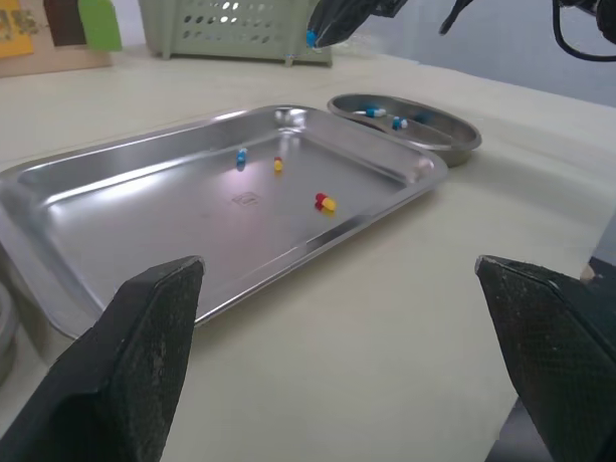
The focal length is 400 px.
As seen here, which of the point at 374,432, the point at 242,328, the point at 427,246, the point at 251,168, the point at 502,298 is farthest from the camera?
the point at 251,168

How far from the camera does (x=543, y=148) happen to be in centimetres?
45.7

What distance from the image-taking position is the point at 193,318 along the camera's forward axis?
0.093 m

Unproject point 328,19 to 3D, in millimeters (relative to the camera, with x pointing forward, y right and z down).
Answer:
(286, 15, -154)

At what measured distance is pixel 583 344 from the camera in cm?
6.4

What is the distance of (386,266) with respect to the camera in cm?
26.0

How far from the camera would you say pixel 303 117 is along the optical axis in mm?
419

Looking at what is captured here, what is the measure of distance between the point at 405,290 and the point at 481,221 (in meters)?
0.116

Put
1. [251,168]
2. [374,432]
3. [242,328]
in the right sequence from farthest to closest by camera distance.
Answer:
[251,168] > [242,328] > [374,432]

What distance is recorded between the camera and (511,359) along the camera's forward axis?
8.5 cm

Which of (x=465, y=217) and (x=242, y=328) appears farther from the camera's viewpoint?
(x=465, y=217)

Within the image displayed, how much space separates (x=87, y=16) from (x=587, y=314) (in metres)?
0.658

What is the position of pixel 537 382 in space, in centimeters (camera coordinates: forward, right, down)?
(7.6, 4.5, 3.0)

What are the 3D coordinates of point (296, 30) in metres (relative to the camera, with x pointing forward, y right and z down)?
(0.637, -0.018, -0.325)

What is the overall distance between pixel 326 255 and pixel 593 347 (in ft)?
0.671

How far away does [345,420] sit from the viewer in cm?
17.3

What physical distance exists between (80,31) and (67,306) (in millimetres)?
528

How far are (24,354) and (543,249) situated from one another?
12.76 inches

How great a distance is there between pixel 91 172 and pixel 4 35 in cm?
34.6

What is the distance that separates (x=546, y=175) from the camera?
15.58 inches

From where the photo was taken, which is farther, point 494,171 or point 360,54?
point 360,54

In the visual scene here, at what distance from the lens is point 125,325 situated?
0.211 feet
